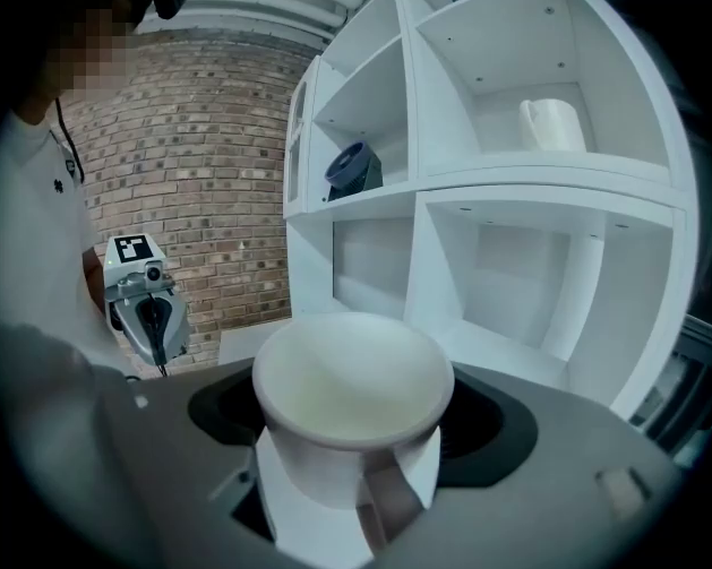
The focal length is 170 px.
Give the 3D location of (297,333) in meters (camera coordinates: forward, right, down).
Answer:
(0.088, -0.032, 0.026)

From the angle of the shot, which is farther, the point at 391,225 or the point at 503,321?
the point at 391,225

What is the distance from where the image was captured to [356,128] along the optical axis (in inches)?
18.70

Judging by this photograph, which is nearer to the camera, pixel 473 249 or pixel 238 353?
pixel 473 249

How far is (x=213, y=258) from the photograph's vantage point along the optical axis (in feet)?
2.275

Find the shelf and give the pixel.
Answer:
[537, 177]

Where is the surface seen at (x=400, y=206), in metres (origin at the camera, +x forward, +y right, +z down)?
(0.345, 0.096, -0.170)

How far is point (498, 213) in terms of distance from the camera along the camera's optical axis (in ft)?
0.597

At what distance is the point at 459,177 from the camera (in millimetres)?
154

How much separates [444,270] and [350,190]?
0.334m

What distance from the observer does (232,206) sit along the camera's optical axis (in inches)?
26.90

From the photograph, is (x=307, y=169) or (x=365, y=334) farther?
(x=307, y=169)

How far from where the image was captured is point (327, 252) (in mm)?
908

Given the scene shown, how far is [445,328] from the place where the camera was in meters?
0.338

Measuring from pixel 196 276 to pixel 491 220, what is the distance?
1108 millimetres

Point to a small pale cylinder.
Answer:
(552, 123)

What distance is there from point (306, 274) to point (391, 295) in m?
0.453

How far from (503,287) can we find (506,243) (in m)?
0.114

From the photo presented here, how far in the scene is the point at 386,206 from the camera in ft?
1.177
